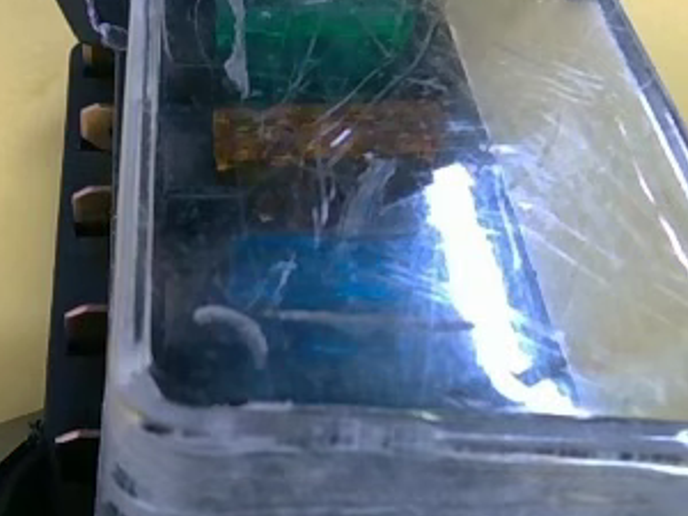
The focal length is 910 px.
Query: Answer this for the image: the spot at pixel (310, 430) closer to the camera than the spot at pixel (3, 115)?
A: Yes
B: No
Result: A
Query: The black fuse box seen at (79, 232) closer than 8.6 inches to the lens?
A: Yes
B: No
Result: A
Query: Give me the depth of the spot at pixel (79, 457).
A: 3 inches
B: 4 inches
Result: A
Query: Estimate the distance from the camera to the spot at pixel (416, 161).
A: 11 inches
B: 2 inches
C: 3 inches
D: 6 inches
Result: C
Query: I want to know how far the spot at pixel (276, 115) is from the black fuse box seen at (79, 232). (in inches) A rough figure will do.
Result: 1 inch
Query: How far is the spot at pixel (276, 115) from me, looking through this camera?
A: 2 inches
B: 3 inches
Result: B
Query: Report the point-to-point distance between the spot at pixel (416, 161) and the spot at pixel (3, 115).
A: 6 inches
B: 2 inches
C: 3 inches
D: 11 inches
Result: C
Query: Say the depth of the spot at pixel (675, 193).
A: 6 inches
B: 3 inches
C: 13 inches
Result: B
